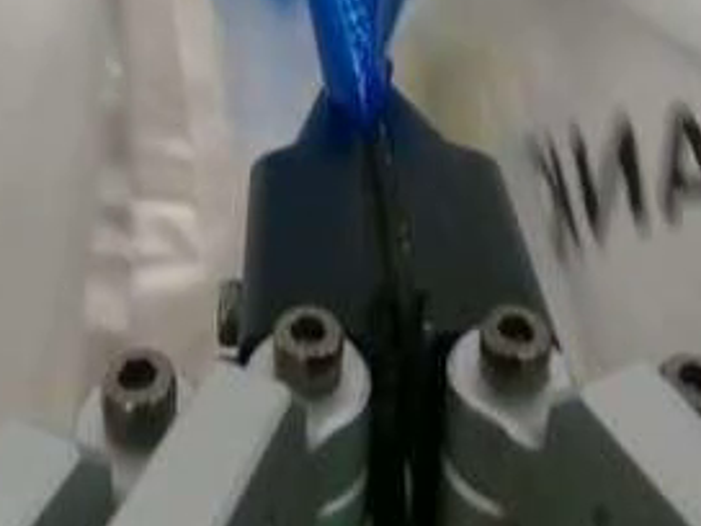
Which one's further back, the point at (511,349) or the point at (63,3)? the point at (63,3)
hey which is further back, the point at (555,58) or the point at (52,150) the point at (555,58)
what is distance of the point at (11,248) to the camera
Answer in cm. approximately 41.3 cm
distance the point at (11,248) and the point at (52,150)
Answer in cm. approximately 4.6 cm
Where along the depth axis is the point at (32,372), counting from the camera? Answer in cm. approximately 45.0 cm
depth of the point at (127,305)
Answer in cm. approximately 41.5 cm
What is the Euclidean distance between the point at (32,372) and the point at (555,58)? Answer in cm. approximately 32.0 cm
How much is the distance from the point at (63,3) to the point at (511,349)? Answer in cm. approximately 33.3 cm
